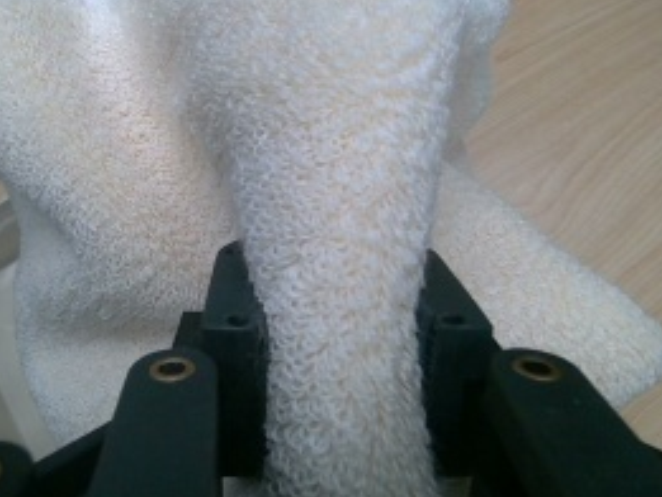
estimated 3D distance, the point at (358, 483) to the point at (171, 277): 2 in
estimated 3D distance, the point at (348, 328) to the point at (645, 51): 19 in
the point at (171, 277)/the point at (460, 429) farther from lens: the point at (171, 277)
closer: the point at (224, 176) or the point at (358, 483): the point at (358, 483)
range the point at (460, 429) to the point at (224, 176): 2 in
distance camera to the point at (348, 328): 3 in
